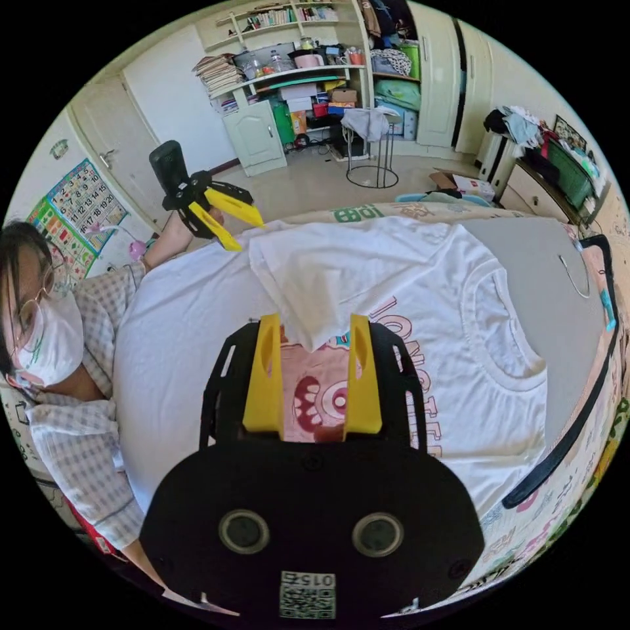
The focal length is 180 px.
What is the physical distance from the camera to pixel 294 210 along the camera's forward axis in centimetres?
113.5

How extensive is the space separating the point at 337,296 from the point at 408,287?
0.097 meters

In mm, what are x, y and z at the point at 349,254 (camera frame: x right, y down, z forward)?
(48, -93, 257)

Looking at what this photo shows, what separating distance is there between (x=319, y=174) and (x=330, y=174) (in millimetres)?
92

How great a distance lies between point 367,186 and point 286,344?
1405 mm

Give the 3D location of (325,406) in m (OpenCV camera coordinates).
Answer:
(0.010, 0.095, 0.187)

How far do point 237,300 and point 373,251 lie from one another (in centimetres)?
21.1

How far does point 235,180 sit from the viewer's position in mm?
1506

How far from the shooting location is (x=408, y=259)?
0.791 ft

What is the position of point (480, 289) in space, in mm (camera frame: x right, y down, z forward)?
(246, -44, 208)

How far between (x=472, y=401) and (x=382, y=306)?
167 millimetres

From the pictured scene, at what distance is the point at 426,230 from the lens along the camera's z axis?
0.828 feet

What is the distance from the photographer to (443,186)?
2.783 ft

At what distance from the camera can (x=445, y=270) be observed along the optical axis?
0.226 metres

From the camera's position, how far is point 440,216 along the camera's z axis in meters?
0.298

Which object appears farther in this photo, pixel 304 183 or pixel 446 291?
pixel 304 183

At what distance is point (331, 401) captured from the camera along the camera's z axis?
18.9cm

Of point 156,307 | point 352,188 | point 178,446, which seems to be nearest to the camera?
point 178,446

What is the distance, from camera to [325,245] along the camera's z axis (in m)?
0.268

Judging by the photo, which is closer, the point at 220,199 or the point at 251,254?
the point at 220,199

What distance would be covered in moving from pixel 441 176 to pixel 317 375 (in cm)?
151.3

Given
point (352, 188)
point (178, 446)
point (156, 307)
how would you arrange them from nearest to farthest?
point (178, 446), point (156, 307), point (352, 188)

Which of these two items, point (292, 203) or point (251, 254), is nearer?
point (251, 254)
